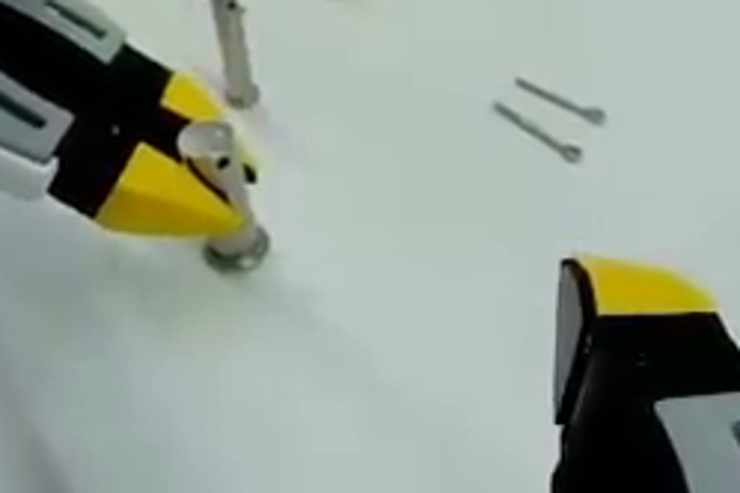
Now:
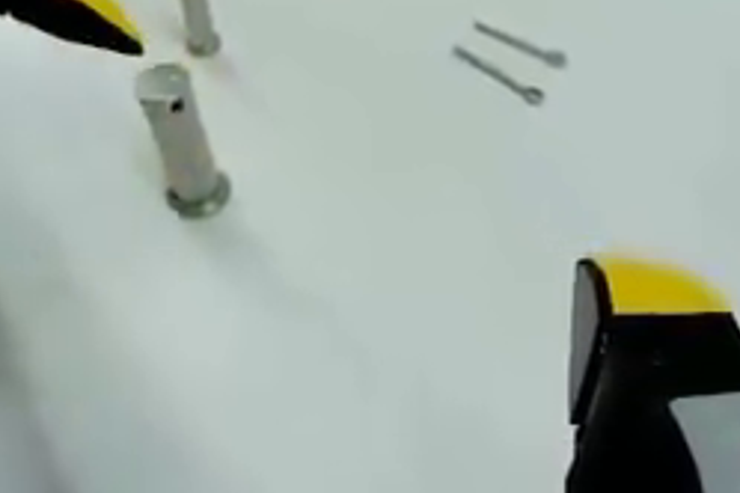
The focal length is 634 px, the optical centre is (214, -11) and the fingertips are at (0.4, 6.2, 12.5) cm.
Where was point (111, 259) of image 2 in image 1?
[147, 315]
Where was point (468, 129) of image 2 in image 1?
[506, 187]
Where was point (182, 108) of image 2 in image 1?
[227, 165]
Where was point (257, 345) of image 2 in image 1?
[293, 403]
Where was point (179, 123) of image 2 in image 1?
[223, 179]
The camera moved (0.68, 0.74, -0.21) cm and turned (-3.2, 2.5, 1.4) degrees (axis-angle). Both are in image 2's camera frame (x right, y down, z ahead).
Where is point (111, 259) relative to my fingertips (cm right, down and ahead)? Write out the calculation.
Same point in image 1: (147, 315)
Lens distortion: too large to triangulate
Depth ≈ 22.2 cm
Right of the camera ≈ -3.9 cm
Down from the camera ≈ 10.2 cm
From the fingertips = (right, down, depth) − fingertips = (-3.9, 10.2, 22.2) − (0.4, 6.2, 12.5) = (-4.3, 4.0, 9.7) cm
Would the fingertips close on that exact spot? no
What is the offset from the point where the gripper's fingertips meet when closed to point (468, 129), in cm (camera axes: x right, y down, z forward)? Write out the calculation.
Same point in image 1: (506, 187)
Lens distortion: too large to triangulate
Depth ≈ 24.4 cm
Right of the camera ≈ 10.5 cm
Down from the camera ≈ 5.8 cm
From the fingertips = (right, down, depth) − fingertips = (10.5, 5.8, 24.4) − (0.4, 6.2, 12.5) = (10.1, -0.4, 11.9) cm
Would the fingertips close on that exact spot? no
